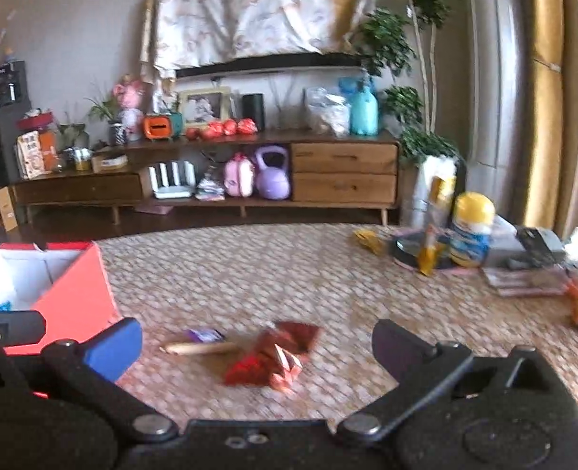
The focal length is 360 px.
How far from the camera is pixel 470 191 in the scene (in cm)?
160.4

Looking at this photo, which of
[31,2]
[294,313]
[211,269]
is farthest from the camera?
[31,2]

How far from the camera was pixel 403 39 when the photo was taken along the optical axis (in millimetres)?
1429

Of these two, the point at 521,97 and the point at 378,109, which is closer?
the point at 521,97

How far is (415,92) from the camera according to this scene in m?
1.593

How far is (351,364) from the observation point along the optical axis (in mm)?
358

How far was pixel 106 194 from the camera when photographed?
74.16 inches

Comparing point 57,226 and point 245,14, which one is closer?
point 245,14

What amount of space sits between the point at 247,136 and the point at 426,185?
2.946 ft

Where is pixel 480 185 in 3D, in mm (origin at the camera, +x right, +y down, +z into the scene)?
(922, -237, 1524)

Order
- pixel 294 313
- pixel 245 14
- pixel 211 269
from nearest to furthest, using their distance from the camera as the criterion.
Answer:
pixel 294 313, pixel 211 269, pixel 245 14

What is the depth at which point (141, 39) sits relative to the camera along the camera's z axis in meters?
1.776

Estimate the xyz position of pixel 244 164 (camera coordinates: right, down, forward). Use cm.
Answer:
(-21.7, -35.2, 174.0)

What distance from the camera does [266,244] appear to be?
62.4 centimetres

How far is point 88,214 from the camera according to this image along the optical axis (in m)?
2.134

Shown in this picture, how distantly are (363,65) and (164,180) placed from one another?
125.0 cm

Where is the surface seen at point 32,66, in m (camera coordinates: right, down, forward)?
(-1.857, -1.265, 1.896)

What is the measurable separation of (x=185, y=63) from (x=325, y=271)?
1.692 m

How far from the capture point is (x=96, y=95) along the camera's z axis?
6.442ft

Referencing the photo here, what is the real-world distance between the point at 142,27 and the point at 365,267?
79.66 inches

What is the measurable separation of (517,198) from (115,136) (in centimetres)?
216.5

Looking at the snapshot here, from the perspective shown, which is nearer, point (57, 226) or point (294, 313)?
point (294, 313)

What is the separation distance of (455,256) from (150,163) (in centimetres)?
178.5
